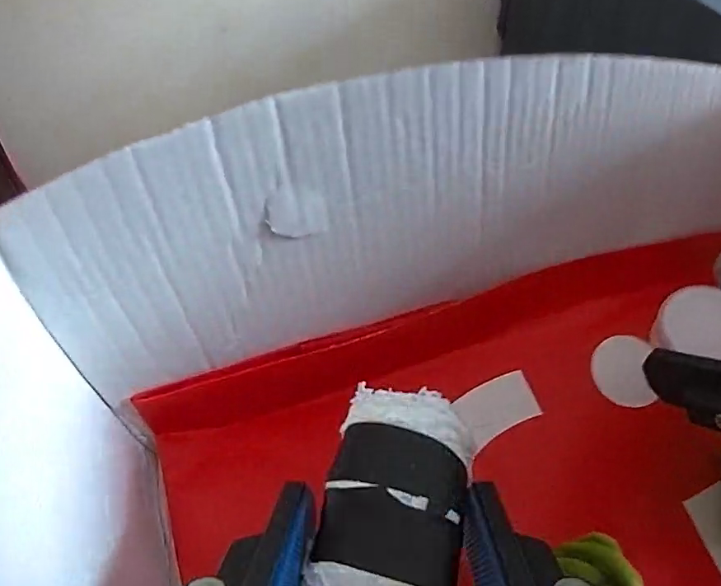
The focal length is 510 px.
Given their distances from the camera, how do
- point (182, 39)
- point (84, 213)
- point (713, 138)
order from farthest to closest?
point (182, 39) > point (713, 138) > point (84, 213)

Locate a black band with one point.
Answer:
(392, 514)

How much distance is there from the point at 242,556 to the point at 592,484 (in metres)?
0.120

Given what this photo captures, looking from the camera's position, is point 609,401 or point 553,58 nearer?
point 553,58

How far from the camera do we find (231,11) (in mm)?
969

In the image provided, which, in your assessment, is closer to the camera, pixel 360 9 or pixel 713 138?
pixel 713 138

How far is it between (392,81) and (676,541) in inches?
6.52

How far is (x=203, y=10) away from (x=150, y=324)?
1063 mm

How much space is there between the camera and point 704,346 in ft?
0.423

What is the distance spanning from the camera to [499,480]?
153mm

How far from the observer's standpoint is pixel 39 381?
11.0cm

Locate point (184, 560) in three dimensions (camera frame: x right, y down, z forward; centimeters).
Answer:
(-5.9, 8.5, 14.1)

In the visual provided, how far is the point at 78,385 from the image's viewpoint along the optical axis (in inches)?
5.25

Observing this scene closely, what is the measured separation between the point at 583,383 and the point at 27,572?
0.601 ft

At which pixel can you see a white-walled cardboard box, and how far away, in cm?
[355,209], 14.0 cm

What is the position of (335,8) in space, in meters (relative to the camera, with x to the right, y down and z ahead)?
(-0.063, -0.654, 1.026)

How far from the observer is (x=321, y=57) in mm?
1108

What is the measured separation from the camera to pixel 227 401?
0.165 metres

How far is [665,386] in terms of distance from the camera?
0.129m
